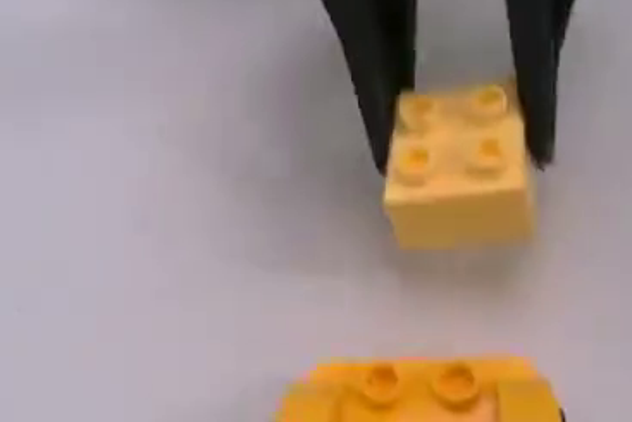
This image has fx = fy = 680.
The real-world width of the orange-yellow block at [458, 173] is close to 3 centimeters.
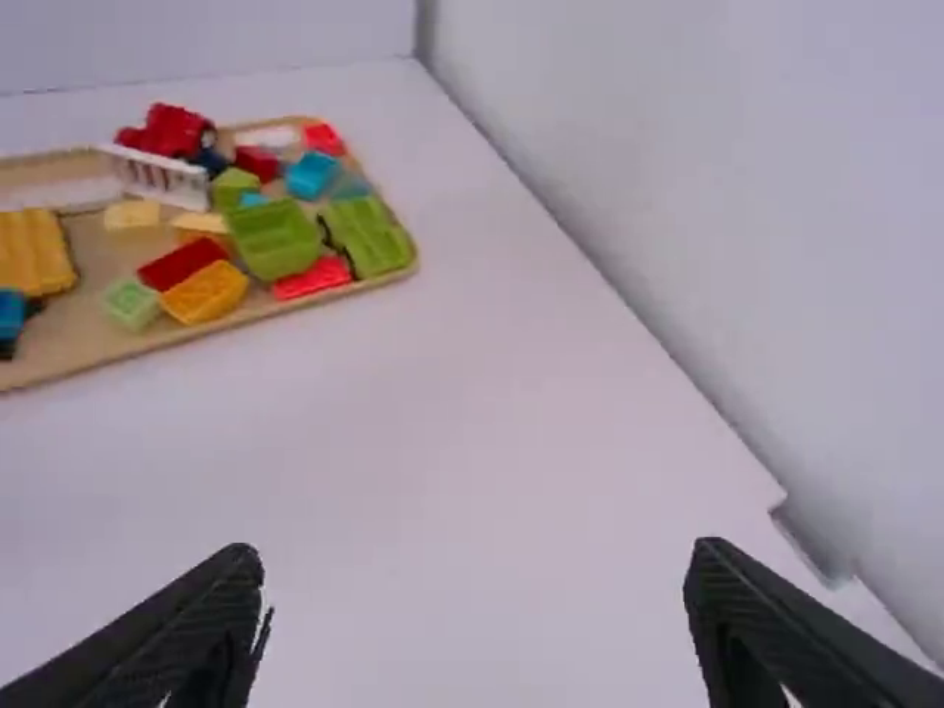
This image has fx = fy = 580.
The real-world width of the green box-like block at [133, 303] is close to 4 centimeters.
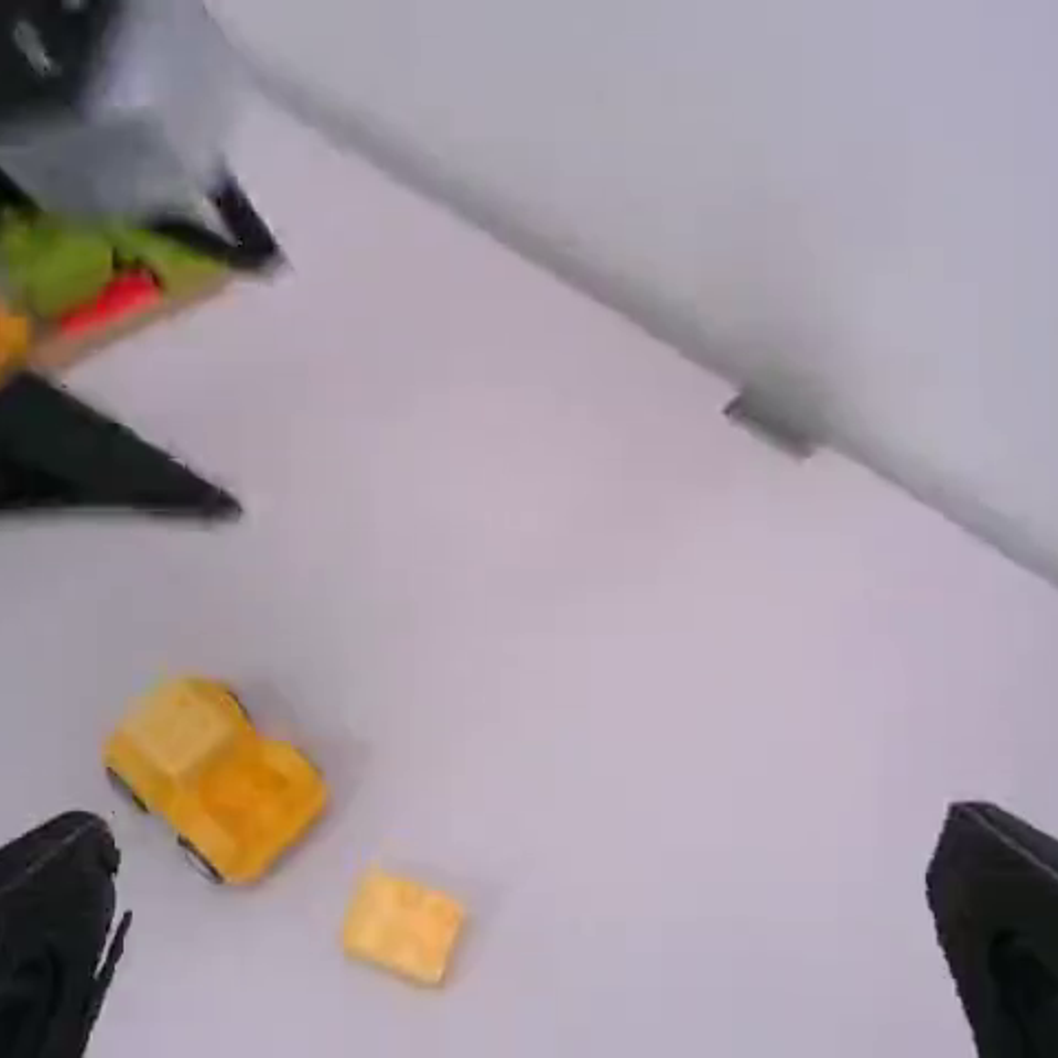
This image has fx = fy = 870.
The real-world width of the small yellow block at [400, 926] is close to 4 centimeters.
